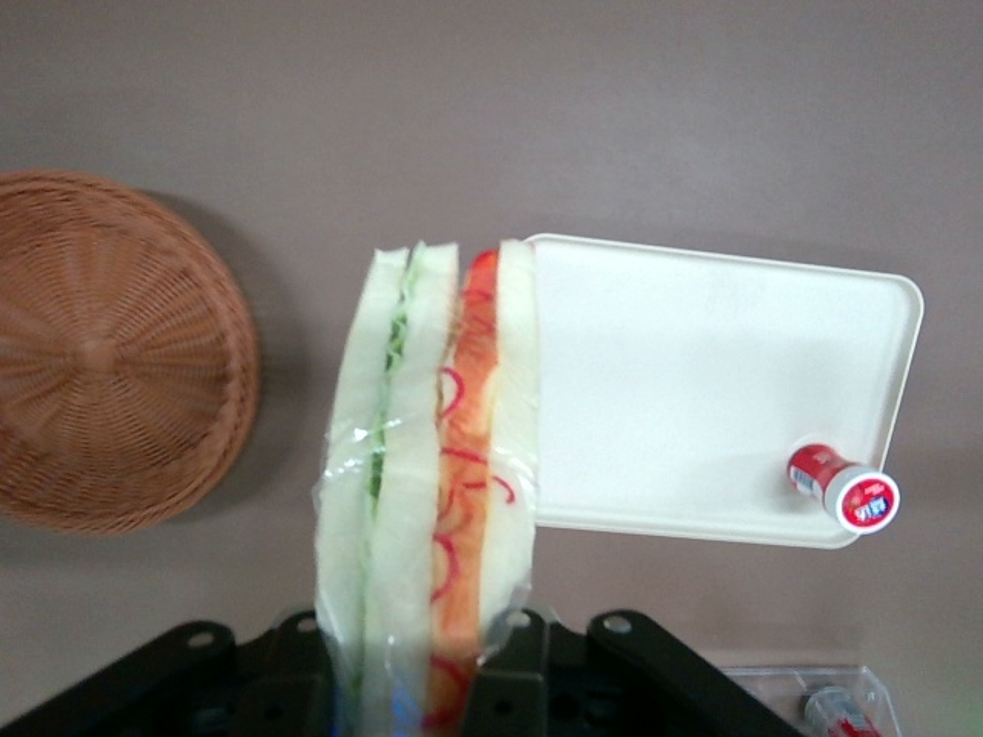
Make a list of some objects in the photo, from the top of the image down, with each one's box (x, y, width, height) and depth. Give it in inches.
brown wicker basket: [0, 170, 260, 364], 20.1 in
white rectangular tray: [528, 235, 395, 313], 21.6 in
small red white bottle: [788, 444, 112, 90], 19.4 in
clear plastic container: [723, 666, 179, 71], 24.3 in

